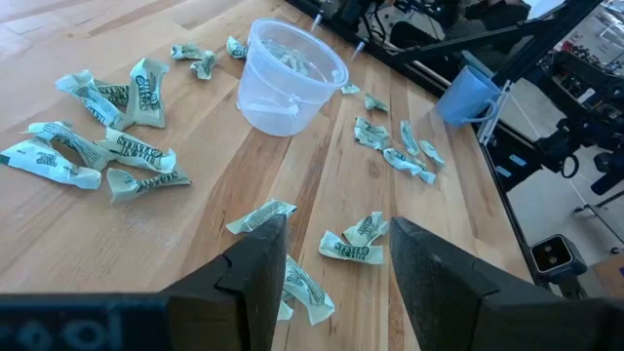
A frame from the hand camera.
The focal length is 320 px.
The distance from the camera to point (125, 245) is 20.2cm.
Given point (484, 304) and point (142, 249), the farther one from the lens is point (142, 249).
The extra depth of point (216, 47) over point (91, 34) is 9.7cm.
